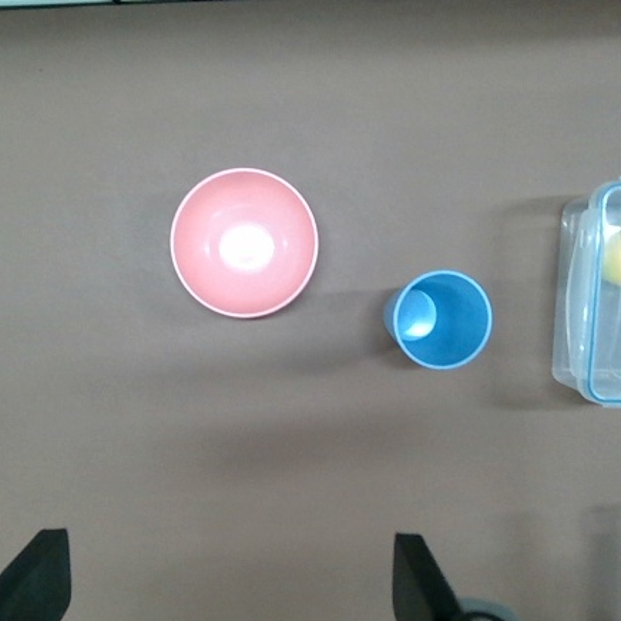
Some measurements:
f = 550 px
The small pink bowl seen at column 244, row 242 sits 41.5cm from the gripper's fingertips.
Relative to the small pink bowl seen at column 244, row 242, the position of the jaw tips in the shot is lower.
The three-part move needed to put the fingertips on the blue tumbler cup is 18.3cm right, 3.7cm up and 39.4cm forward.
